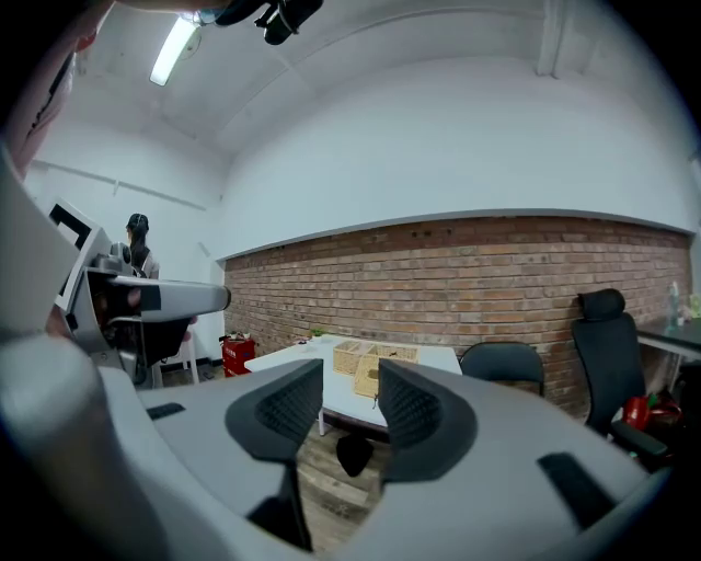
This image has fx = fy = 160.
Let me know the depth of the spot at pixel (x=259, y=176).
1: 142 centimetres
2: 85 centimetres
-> 1
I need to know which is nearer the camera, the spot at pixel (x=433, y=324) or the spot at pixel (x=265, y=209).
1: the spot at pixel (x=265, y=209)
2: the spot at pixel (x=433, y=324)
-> 2
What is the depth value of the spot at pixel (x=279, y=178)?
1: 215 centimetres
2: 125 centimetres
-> 2
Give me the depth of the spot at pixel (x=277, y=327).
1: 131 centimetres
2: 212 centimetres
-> 1
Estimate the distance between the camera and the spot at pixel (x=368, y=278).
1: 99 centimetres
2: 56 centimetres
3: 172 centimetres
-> 1
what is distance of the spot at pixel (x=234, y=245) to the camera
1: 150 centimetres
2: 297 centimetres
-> 1
